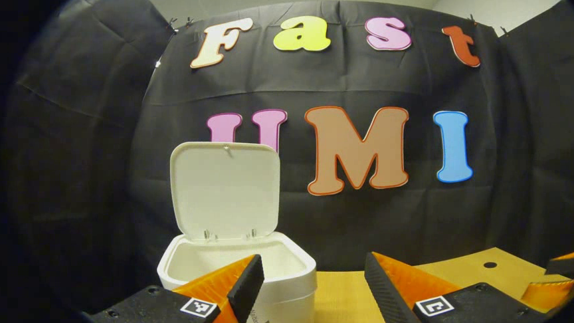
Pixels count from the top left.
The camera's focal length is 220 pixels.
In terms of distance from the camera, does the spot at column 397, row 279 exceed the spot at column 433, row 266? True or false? false
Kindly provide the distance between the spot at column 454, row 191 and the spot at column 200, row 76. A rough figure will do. 42 in
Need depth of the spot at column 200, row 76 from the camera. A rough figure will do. 30 in
